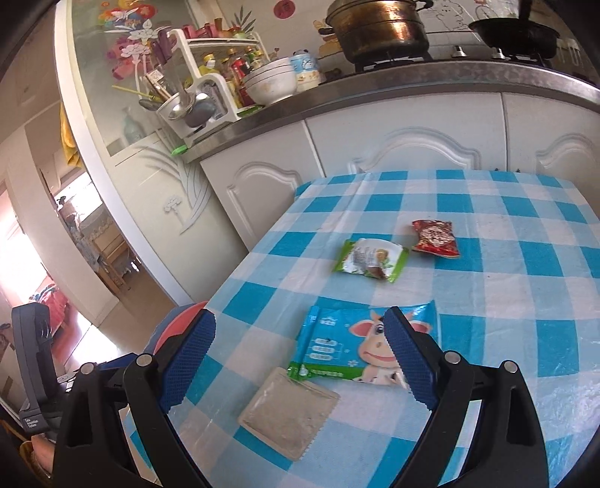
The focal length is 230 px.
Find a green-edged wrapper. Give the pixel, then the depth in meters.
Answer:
(369, 258), 0.223 meters

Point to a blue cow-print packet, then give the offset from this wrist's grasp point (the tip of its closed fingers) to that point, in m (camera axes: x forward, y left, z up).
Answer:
(337, 349), offset (0.038, -0.027, -0.042)

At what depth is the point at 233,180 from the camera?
642 mm

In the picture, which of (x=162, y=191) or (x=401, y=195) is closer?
(x=401, y=195)

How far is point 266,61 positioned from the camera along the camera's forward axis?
63.2 cm

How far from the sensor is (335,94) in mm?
350

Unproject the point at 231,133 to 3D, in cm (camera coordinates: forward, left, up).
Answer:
(50.8, 17.4, 28.5)

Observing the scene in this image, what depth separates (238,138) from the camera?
0.531 m

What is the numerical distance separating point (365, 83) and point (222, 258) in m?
0.754

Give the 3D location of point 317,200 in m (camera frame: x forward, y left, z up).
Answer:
(0.426, -0.029, 0.090)

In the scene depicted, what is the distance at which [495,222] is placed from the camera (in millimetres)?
217

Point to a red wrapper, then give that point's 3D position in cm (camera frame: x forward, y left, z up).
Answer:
(435, 236), at (21.9, -14.3, 1.3)

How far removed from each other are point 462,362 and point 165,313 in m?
1.720

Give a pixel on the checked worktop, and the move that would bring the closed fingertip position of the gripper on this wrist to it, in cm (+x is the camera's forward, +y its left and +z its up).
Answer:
[487,262], offset (5.5, -19.3, 2.1)

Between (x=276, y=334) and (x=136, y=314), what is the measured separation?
194.2 centimetres

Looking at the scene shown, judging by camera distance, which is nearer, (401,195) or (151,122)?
(401,195)

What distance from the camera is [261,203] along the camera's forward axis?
0.657 m

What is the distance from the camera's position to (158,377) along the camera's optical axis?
0.061 metres

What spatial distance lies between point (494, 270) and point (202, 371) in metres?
0.320

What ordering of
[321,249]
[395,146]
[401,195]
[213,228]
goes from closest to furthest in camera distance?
[321,249]
[401,195]
[395,146]
[213,228]

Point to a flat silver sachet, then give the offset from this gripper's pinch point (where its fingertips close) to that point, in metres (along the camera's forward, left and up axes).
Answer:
[288, 413], offset (0.012, 0.011, -0.087)

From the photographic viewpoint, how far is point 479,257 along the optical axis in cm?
19.4
